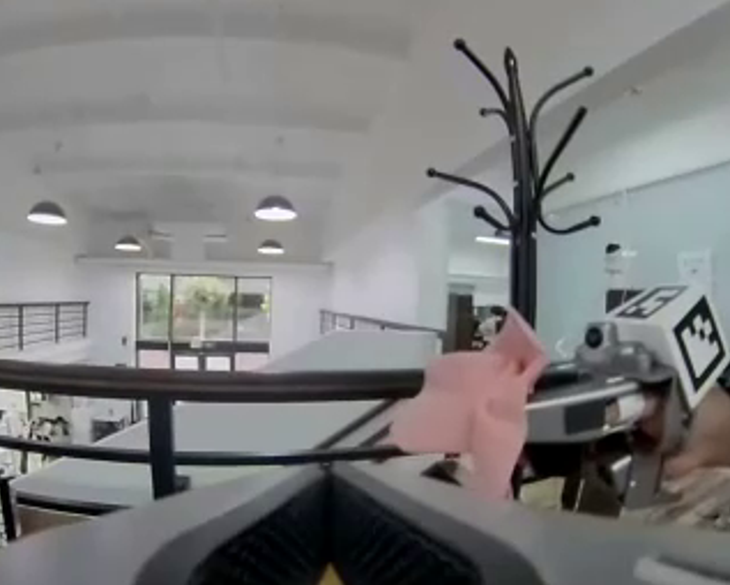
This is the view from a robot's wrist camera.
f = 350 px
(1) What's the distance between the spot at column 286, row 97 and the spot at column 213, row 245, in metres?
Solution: approx. 3.61 m
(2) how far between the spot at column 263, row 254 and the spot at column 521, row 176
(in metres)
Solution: approx. 6.39 m
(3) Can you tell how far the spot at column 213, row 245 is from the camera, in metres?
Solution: approx. 6.29 m
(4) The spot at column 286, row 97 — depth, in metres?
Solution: approx. 3.65 m
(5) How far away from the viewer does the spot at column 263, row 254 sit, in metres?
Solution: approx. 6.58 m
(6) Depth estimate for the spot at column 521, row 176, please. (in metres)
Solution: approx. 0.63 m
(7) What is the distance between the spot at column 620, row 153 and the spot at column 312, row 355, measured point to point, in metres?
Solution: approx. 3.33 m
